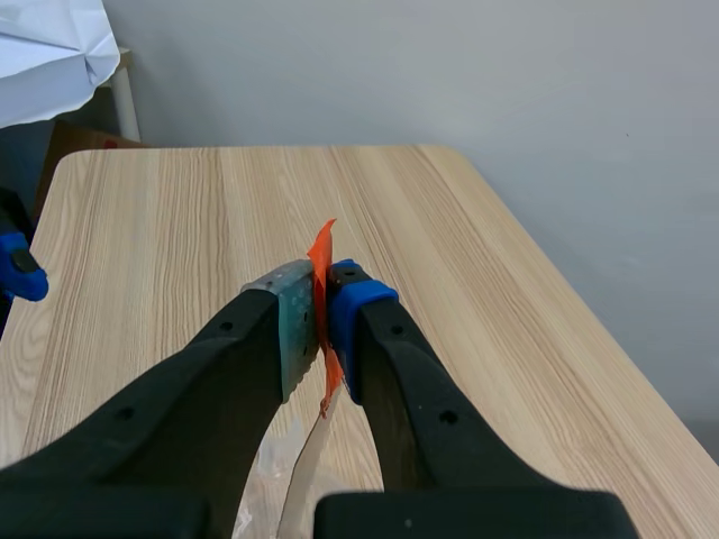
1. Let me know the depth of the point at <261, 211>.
550 mm
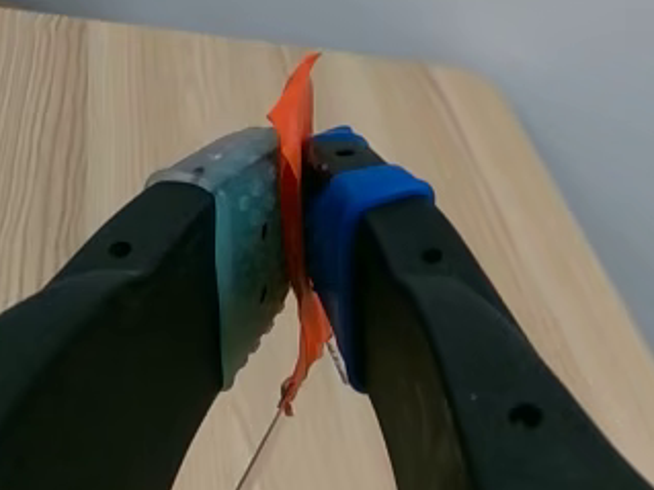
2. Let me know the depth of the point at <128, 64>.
637 mm
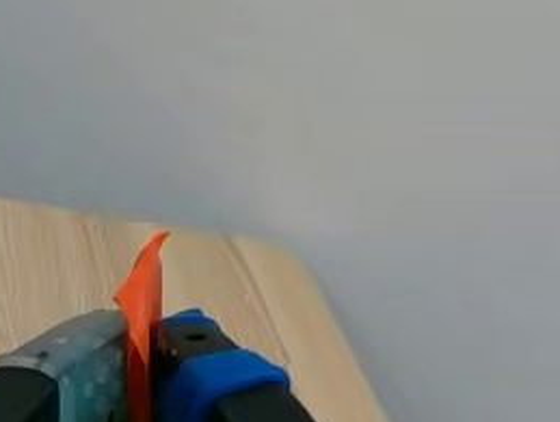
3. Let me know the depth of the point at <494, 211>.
797 mm
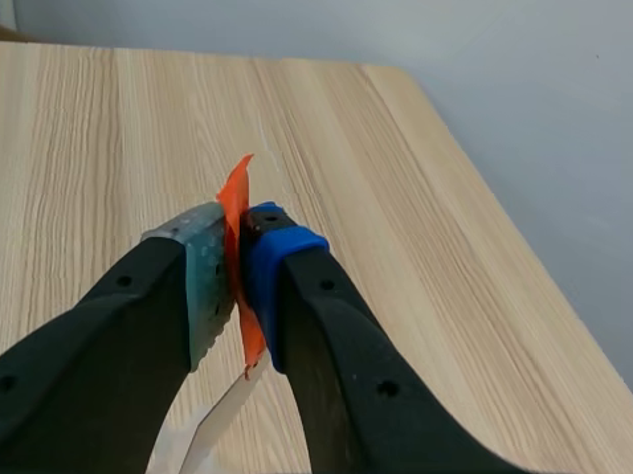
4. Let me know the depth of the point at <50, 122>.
480 mm
